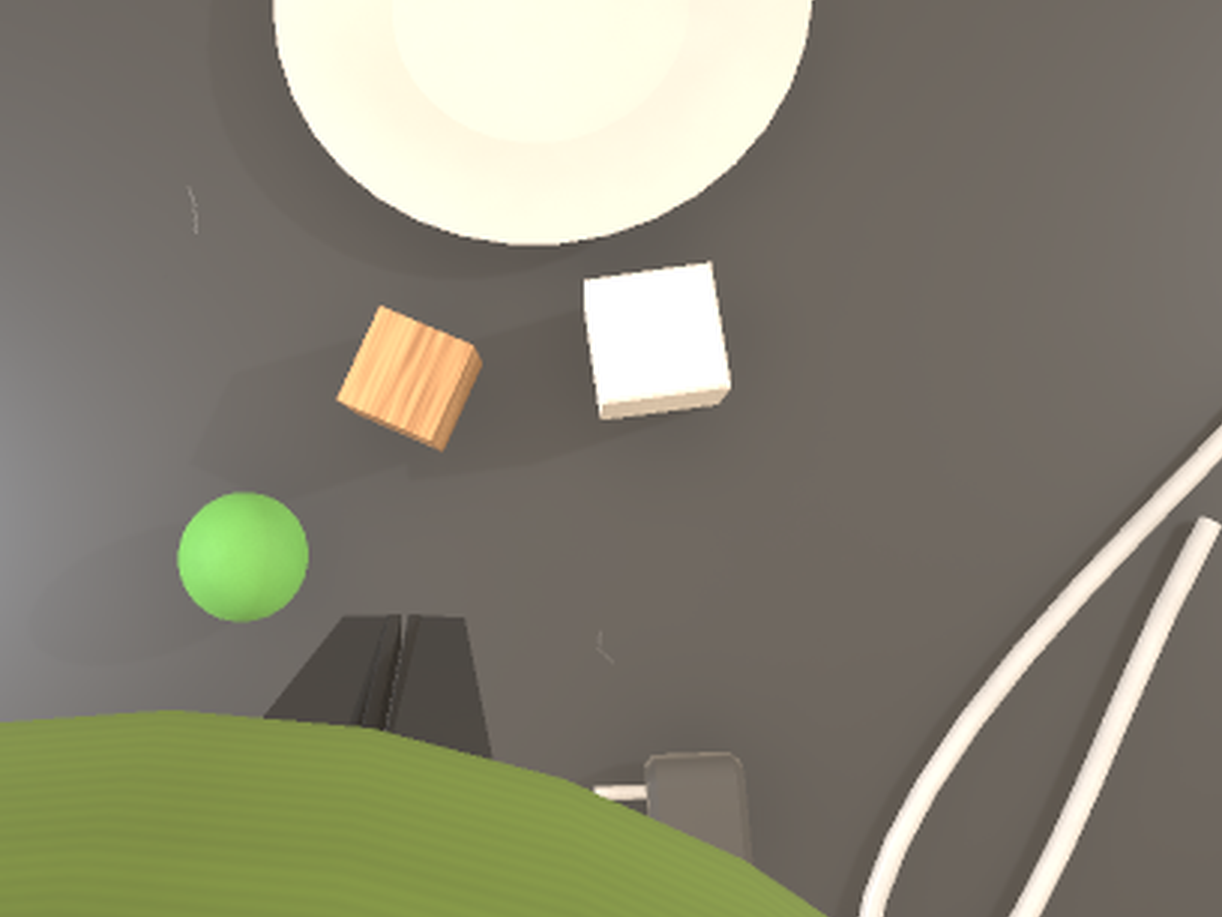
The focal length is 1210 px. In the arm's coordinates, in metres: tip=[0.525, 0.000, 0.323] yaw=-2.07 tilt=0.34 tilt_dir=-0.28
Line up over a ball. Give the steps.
Ball: pixel (244, 555)
Going straight down, the gripper lands at: (524, 596)
Offset right in the image ≈ -0.087 m
Offset up in the image ≈ 0.013 m
Image right, in the arm's axes = (cos(yaw), sin(yaw)) = (cos(-2.07), sin(-2.07)) = (-0.479, -0.878)
Image up, in the arm's axes = (-sin(yaw), cos(yaw)) = (0.878, -0.479)
Move = offset right × image right + offset up × image up = -0.087 × (-0.479, -0.878) + 0.013 × (0.878, -0.479) = (0.053, 0.070) m
New position = tip + move = (0.525, 0.000) + (0.053, 0.070) = (0.578, 0.070) m
Length of the move = √(0.053² + 0.070²) = 0.088 m
Already lined up (within 0.02 m)? 0.088 ≥ 0.02, so no
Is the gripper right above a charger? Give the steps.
Charger: pixel (696, 798)
Going straight down, the gripper lands at: (524, 596)
Offset right in the image ≈ 0.055 m
Offset up in the image ≈ -0.060 m
Image right, in the arm's axes = (cos(yaw), sin(yaw)) = (cos(-2.07), sin(-2.07)) = (-0.479, -0.878)
Image up, in the arm's axes = (-sin(yaw), cos(yaw)) = (0.878, -0.479)
Move = offset right × image right + offset up × image up = 0.055 × (-0.479, -0.878) + (-0.060) × (0.878, -0.479) = (-0.079, -0.020) m
New position = tip + move = (0.525, 0.000) + (-0.079, -0.020) = (0.446, -0.020) m
Length of the move = √((-0.079)² + (-0.020)²) = 0.081 m
Lined up (within 0.02 m)? 0.081 ≥ 0.02, so no
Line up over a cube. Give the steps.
Cube: pixel (411, 379)
Going straight down, the gripper lands at: (524, 596)
Offset right in the image ≈ -0.035 m
Offset up in the image ≈ 0.071 m
Image right, in the arm's axes = (cos(yaw), sin(yaw)) = (cos(-2.07), sin(-2.07)) = (-0.479, -0.878)
Image up, in the arm's axes = (-sin(yaw), cos(yaw)) = (0.878, -0.479)
Move = offset right × image right + offset up × image up = -0.035 × (-0.479, -0.878) + 0.071 × (0.878, -0.479) = (0.079, -0.003) m
New position = tip + move = (0.525, 0.000) + (0.079, -0.003) = (0.604, -0.003) m
Length of the move = √(0.079² + (-0.003)²) = 0.079 m
Already lined up (within 0.02 m)? 0.079 ≥ 0.02, so no
